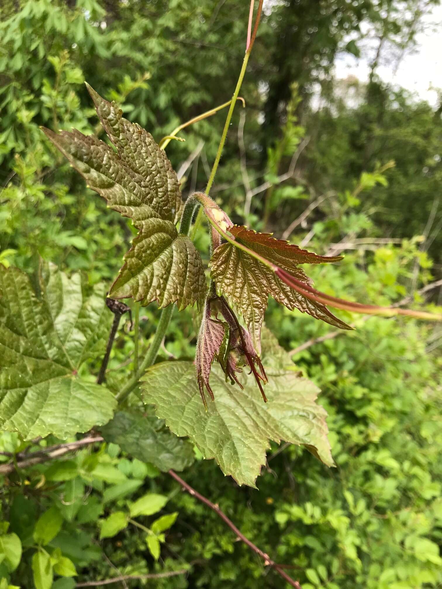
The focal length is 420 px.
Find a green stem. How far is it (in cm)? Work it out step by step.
Location: (222, 141)
Opposite edges: (192, 240), (250, 48)
Size in the image = sqrt((250 - 192)^2 + (240 - 48)^2) = 201 px
True size ≈ 7.3 cm
Distance = focal length * true size / size in the image = 420 * 7.3 / 201 = 15.3 cm
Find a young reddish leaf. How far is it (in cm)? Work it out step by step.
Location: (263, 279)
Opposite edges: (214, 252), (349, 327)
Size in the image = sqrt((349 - 214)^2 + (327 - 252)^2) = 154 px
True size ≈ 4.6 cm
Distance = focal length * true size / size in the image = 420 * 4.6 / 154 = 12.5 cm
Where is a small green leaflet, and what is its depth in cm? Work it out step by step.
Location: (140, 202)
Opposite edges: (89, 86), (184, 307)
Size in the image = sqrt((184 - 89)^2 + (307 - 86)^2) = 241 px
True size ≈ 7.2 cm
Distance = focal length * true size / size in the image = 420 * 7.2 / 241 = 12.5 cm
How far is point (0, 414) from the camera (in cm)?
15.2
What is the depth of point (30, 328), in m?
0.188
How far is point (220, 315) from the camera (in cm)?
13.4
